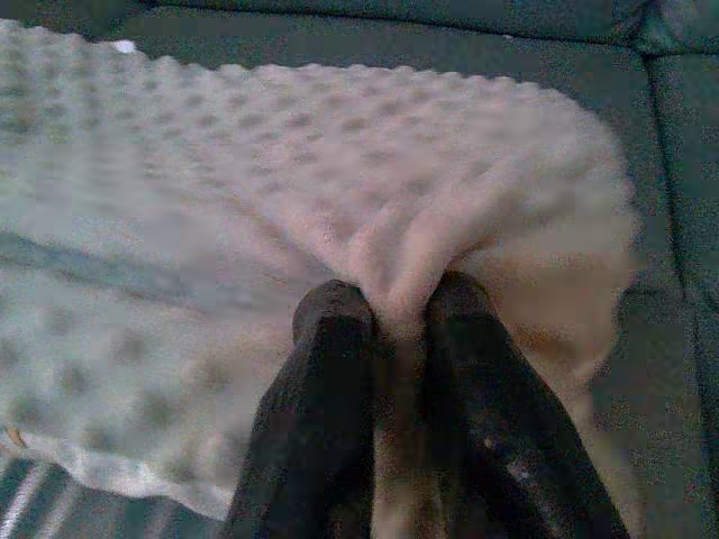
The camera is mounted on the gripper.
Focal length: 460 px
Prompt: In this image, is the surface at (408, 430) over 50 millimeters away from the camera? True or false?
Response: true

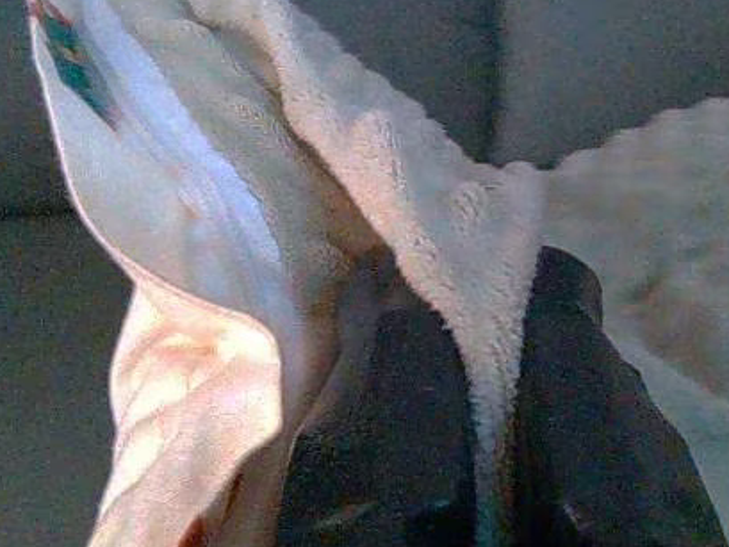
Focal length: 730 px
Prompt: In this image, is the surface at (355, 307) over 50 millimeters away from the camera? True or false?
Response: true

